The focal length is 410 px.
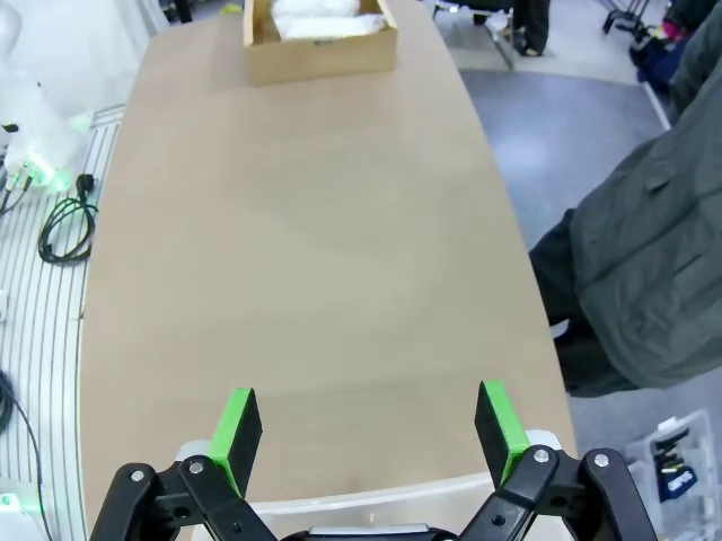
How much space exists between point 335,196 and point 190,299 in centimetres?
22.9

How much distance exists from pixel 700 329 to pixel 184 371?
0.66 metres

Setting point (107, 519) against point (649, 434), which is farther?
point (649, 434)

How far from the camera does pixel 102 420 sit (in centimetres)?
41.1

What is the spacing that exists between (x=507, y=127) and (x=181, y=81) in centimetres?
159.1

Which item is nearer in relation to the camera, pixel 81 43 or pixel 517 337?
pixel 517 337

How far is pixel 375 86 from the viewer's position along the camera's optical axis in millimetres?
625

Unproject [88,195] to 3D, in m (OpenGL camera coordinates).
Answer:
(-0.557, 0.170, -0.699)

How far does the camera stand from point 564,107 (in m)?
1.89

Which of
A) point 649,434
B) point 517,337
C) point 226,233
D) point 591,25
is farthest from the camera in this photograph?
point 591,25

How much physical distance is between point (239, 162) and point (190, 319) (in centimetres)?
23.7

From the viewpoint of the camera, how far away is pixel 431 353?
0.46m

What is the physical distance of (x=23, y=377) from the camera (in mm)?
550

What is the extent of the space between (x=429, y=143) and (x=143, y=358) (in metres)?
0.48

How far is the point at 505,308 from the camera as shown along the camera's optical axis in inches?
18.82

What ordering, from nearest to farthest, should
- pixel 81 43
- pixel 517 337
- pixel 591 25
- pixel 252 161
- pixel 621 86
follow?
pixel 517 337
pixel 252 161
pixel 81 43
pixel 621 86
pixel 591 25

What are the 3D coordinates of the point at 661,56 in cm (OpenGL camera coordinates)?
(200.2, 148.5, -192.3)

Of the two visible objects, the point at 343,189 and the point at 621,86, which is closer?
the point at 343,189

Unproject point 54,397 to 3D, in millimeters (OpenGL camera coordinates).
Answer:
(-523, -202, -541)

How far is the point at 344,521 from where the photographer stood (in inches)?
14.54

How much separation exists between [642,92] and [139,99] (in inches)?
109.48

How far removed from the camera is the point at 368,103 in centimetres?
60.8

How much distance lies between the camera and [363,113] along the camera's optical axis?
0.60 meters
